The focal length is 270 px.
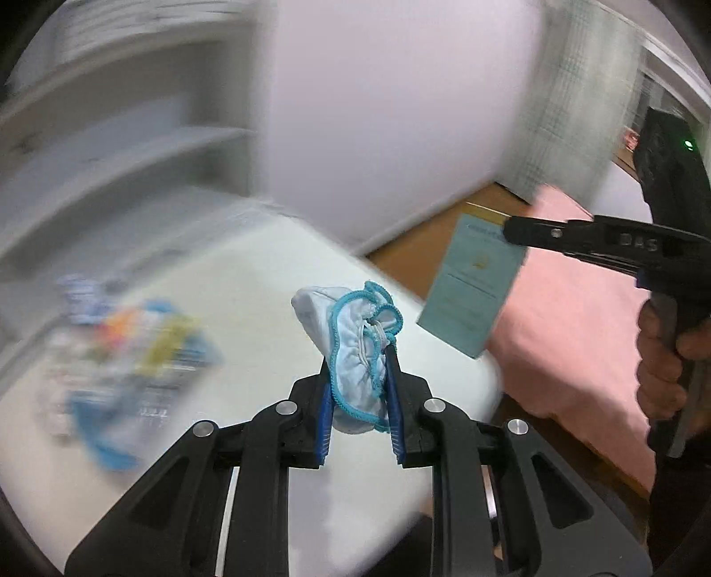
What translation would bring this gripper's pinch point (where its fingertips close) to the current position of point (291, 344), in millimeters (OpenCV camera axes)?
(-62, 19, 121)

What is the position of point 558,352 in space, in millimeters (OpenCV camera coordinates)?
(563, 179, 595)

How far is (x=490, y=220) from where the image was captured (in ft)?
0.60

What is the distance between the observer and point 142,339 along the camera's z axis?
174mm

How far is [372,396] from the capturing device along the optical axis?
0.317 feet

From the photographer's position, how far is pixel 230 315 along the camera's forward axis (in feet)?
0.86

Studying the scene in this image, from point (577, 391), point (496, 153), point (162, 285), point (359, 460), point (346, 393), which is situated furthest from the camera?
point (496, 153)

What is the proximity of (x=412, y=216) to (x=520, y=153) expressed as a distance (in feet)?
5.80

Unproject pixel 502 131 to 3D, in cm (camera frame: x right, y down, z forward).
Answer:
(121.3, -130.3, 176.1)

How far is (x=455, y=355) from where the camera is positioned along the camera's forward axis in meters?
0.27

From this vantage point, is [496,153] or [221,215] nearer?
[221,215]

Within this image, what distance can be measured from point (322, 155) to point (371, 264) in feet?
2.30

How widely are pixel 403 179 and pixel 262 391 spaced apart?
1.13m

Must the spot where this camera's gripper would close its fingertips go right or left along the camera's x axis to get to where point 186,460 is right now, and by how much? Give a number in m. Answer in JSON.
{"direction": "left", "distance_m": 0.046}

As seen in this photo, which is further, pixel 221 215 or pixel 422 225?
pixel 422 225

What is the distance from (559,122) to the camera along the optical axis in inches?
65.71

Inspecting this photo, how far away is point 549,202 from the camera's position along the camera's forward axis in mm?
1368

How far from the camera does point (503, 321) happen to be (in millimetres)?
683

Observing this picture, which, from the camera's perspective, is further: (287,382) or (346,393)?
(287,382)

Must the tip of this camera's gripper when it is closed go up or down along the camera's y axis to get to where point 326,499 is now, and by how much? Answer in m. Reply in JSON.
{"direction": "down", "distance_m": 0.126}

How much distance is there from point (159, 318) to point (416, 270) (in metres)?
1.28

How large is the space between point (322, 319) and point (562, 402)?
0.87 meters

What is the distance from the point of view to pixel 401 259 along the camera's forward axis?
1413mm

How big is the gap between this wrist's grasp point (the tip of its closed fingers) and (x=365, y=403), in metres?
0.04

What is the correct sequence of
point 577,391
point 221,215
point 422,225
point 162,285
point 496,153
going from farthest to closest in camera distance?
point 496,153 → point 422,225 → point 577,391 → point 221,215 → point 162,285

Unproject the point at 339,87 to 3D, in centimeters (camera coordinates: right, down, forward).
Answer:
(-4.6, -53.7, 58.5)

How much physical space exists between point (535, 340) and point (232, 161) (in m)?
0.83
